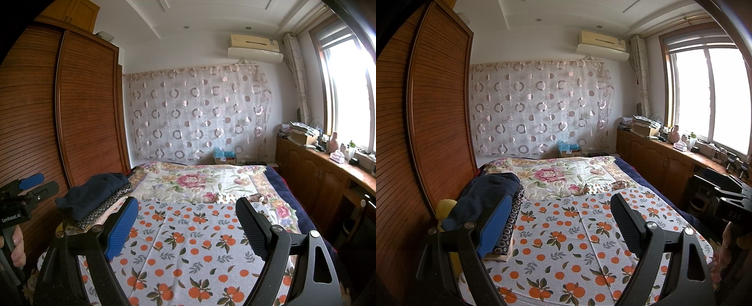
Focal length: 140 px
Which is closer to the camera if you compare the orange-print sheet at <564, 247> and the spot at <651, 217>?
orange-print sheet at <564, 247>

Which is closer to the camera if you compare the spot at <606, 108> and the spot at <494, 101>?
spot at <494, 101>

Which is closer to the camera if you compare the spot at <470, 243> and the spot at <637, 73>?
spot at <470, 243>

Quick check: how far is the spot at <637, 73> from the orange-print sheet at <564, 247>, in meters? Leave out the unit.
2.41

